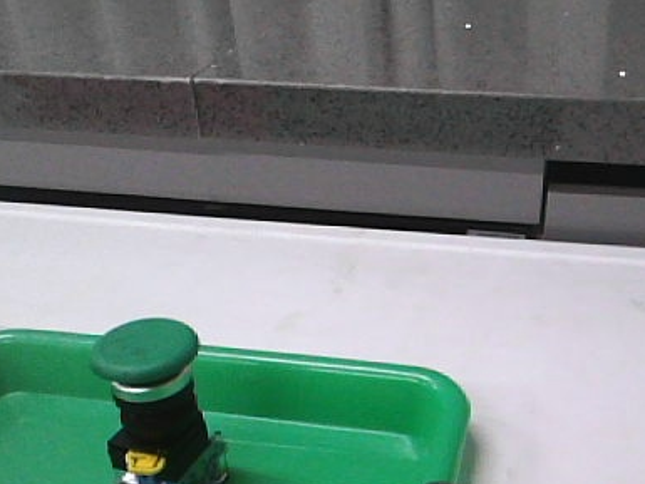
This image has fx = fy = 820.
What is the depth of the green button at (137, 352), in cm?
29.2
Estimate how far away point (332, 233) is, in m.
0.555
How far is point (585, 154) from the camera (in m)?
0.494
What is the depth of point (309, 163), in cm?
55.1
